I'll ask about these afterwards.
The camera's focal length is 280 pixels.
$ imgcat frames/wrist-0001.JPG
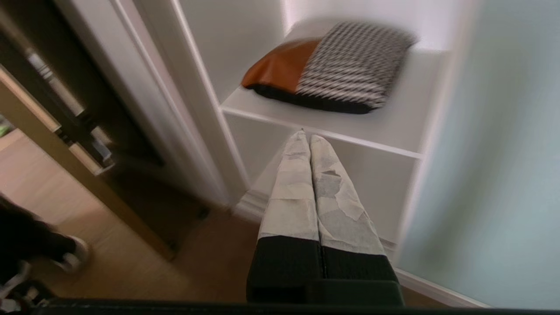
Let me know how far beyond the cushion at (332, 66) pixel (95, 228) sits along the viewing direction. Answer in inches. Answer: ~24.1 in
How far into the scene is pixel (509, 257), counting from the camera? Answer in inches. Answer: ~22.6 in
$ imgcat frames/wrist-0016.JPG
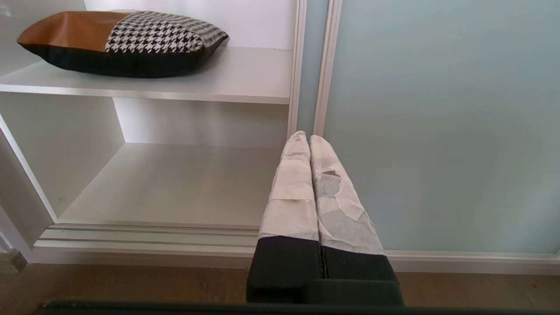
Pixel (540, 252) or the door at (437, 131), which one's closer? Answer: the door at (437, 131)
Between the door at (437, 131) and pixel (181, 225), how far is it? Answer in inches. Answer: ~29.1 in
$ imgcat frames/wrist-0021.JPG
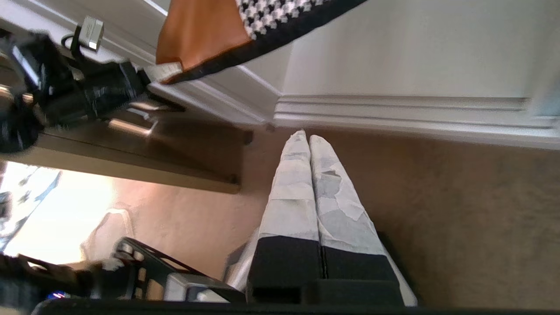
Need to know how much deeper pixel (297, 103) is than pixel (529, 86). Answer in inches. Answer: ~13.3 in
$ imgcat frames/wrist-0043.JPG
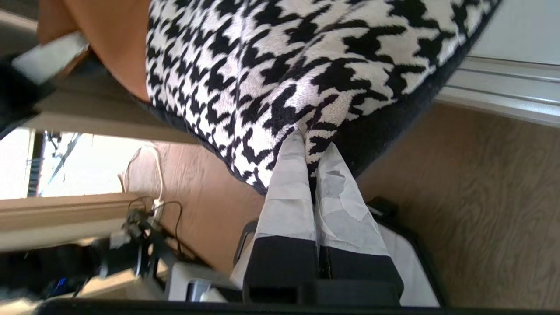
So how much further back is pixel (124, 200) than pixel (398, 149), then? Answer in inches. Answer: ~37.3 in
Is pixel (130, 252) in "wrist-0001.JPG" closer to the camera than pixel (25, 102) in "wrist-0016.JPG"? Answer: no
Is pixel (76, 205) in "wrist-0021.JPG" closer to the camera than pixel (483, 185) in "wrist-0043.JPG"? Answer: no
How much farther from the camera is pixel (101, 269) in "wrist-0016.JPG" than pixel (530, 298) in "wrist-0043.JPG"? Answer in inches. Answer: 8.6 in
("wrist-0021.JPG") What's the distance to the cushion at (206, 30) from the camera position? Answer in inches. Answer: ~17.7 in
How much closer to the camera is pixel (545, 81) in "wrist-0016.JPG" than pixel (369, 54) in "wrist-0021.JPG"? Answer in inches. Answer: 13.1 in
